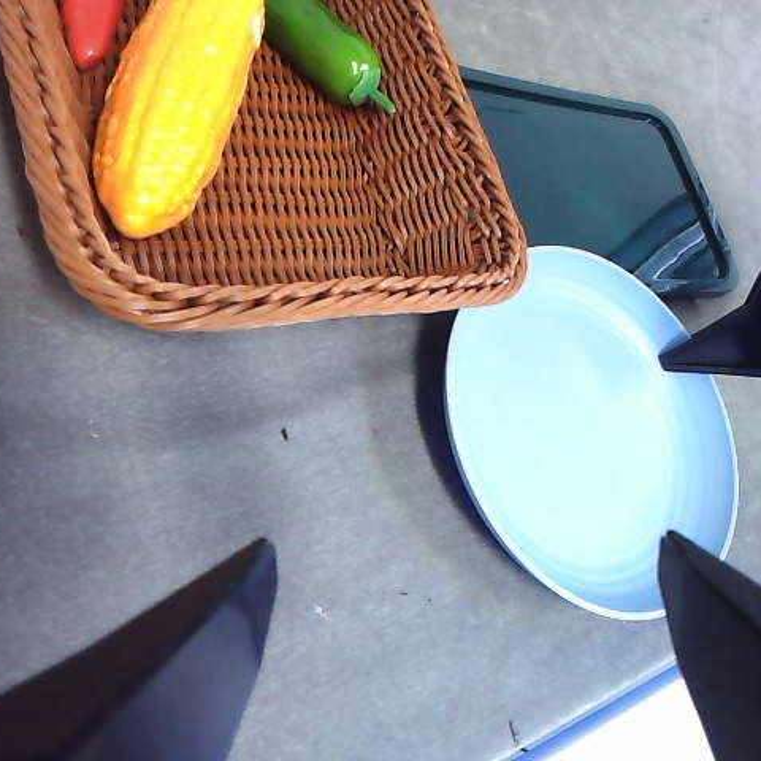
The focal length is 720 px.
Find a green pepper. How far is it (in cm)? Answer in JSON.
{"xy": [330, 51], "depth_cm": 34.5}
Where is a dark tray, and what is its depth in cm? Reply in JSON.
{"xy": [585, 175], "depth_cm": 49.5}
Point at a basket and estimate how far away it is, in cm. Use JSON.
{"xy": [362, 208], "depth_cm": 35.9}
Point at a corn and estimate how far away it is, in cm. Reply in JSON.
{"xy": [172, 103], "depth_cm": 27.0}
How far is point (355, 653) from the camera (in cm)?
28.3
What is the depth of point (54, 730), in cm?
7.0
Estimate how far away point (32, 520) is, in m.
0.240
